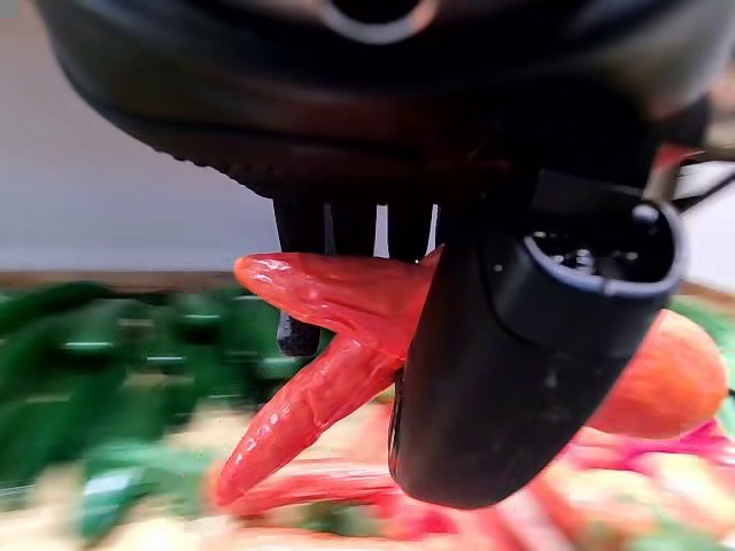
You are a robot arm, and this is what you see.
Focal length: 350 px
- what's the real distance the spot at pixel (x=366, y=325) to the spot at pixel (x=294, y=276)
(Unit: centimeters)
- Approx. 2.5 centimeters
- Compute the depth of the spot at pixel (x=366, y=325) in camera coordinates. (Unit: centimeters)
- Approx. 9.7 centimeters
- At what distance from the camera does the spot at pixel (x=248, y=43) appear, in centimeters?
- Approx. 4.1 centimeters
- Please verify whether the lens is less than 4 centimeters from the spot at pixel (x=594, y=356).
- No
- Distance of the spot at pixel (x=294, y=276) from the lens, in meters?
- Approx. 0.099 meters
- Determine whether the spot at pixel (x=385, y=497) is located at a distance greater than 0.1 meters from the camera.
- Yes
